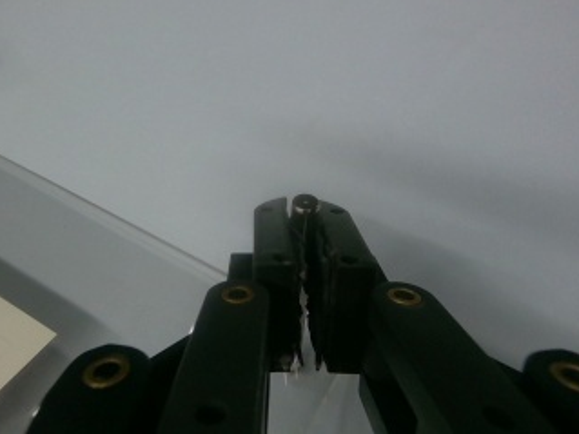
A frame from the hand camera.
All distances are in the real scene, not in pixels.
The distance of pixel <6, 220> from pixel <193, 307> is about 12.3 centimeters.
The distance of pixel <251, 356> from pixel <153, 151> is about 15.9 centimeters.
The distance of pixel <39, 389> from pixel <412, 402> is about 15.2 centimeters.
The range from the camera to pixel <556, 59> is 16.7 centimeters.
